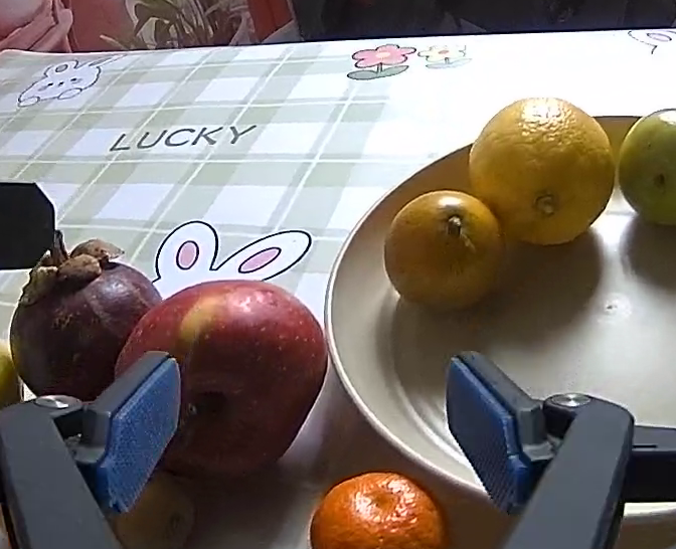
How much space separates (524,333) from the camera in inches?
10.12

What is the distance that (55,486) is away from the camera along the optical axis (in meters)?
0.077

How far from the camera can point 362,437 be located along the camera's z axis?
0.243 m

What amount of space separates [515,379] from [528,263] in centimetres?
5.6

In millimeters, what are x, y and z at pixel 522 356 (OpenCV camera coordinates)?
(62, 29, 249)

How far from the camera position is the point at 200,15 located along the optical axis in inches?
42.49

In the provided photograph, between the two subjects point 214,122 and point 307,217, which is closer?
point 307,217

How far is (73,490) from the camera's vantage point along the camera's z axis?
0.252ft

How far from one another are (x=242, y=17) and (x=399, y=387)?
1.053m

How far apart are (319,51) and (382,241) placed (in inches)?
9.72

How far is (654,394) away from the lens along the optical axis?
224mm

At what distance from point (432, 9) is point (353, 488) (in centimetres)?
112.7

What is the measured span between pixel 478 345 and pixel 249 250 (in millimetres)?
121

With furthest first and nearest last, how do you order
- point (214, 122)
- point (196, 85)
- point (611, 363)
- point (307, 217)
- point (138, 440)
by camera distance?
point (196, 85), point (214, 122), point (307, 217), point (611, 363), point (138, 440)

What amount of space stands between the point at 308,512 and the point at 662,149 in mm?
179

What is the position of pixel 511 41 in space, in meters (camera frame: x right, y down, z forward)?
(0.110, -0.144, 0.449)

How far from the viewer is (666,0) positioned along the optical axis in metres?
0.946

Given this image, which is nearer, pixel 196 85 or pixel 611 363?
pixel 611 363

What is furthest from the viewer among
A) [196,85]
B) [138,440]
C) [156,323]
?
[196,85]

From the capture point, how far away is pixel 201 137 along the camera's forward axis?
0.428m

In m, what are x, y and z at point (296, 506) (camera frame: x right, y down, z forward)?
(-0.012, 0.072, 0.227)

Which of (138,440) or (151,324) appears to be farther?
(151,324)

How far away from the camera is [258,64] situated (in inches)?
19.33
